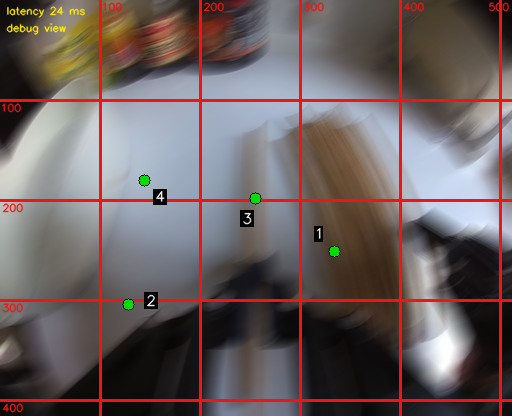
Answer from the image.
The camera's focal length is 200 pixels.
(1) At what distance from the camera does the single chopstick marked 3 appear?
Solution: 14.8 cm
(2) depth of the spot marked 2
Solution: 12.0 cm
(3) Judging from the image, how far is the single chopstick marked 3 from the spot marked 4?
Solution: 10.4 cm
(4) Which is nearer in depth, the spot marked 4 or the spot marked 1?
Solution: The spot marked 1
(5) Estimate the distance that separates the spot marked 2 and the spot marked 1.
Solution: 16.7 cm
